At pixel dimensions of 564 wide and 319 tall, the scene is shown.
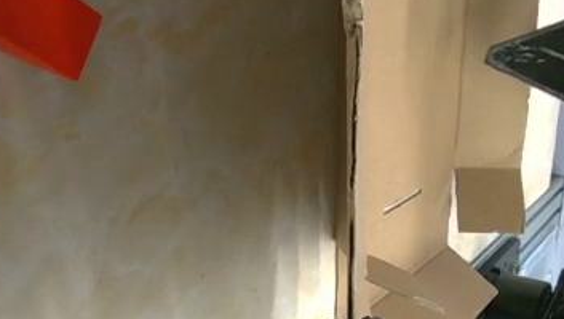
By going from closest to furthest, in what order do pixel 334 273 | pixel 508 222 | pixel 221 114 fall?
pixel 221 114
pixel 334 273
pixel 508 222

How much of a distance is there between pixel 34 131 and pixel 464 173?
1.235 ft

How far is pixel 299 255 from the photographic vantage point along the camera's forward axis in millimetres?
392

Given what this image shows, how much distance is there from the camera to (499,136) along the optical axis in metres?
0.522

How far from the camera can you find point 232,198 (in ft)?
1.099

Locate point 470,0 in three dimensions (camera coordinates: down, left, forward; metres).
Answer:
(-0.114, -0.137, 0.504)

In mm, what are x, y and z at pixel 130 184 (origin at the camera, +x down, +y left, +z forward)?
(11, 59, 281)

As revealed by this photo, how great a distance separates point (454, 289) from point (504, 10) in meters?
0.211

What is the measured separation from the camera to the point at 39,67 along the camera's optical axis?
9.31 inches

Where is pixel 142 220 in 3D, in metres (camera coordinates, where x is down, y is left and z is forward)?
(0.026, 0.056, 0.289)

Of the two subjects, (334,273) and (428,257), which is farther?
(428,257)

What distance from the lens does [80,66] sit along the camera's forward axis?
0.237m

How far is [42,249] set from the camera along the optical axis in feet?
0.824

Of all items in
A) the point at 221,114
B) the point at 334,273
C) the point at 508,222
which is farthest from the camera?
the point at 508,222

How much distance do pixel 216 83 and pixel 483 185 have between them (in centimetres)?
29.5

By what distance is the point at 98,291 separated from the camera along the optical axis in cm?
27.5

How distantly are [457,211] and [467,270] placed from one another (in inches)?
2.01

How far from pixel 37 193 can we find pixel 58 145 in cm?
1.8

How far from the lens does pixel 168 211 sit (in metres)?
0.300

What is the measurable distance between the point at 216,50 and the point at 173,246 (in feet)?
0.286

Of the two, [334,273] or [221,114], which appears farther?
[334,273]

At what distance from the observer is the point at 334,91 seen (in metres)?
0.396
